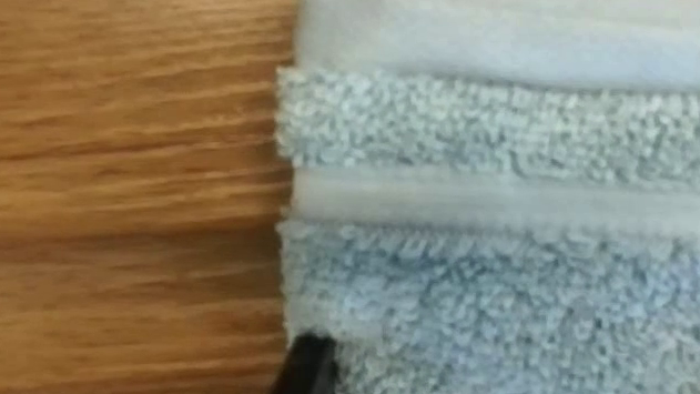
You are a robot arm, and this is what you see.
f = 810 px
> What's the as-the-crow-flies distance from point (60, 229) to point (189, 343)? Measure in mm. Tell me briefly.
Straight line: 32 millimeters.
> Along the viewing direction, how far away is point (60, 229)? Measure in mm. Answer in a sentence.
The camera is 160 millimeters from point (60, 229).
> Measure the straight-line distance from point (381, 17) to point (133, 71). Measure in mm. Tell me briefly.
46 millimeters or so.
